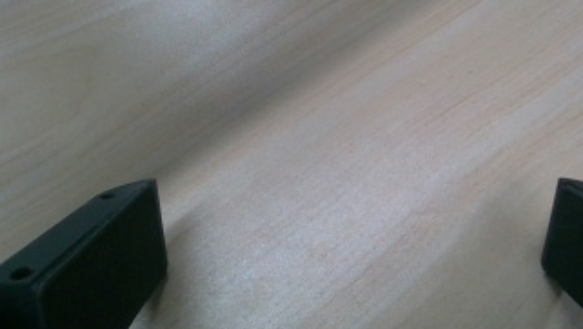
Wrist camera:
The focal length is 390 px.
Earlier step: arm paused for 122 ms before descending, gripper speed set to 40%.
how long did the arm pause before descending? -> 122 ms
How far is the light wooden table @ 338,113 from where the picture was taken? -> 139mm
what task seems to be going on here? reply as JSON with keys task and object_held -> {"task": "unclear", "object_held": null}
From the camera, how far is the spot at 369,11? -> 160mm
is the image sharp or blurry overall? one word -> Blurry
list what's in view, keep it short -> Wood-grain surface, two dark gripper fingers
